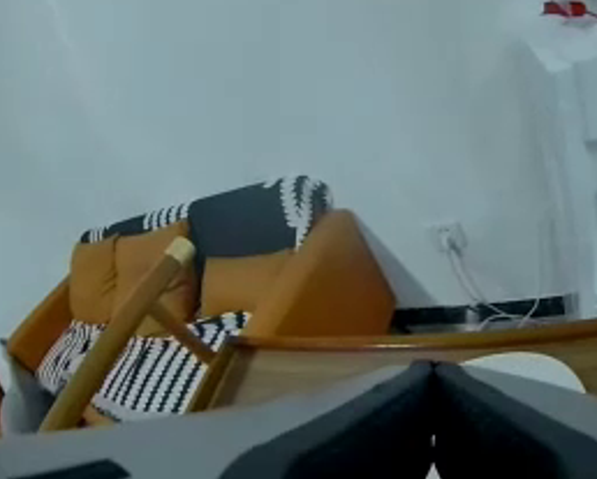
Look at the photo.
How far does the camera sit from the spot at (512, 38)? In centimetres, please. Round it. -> It's 48 cm away.
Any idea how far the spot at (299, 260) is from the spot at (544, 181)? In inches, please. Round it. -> 23 in
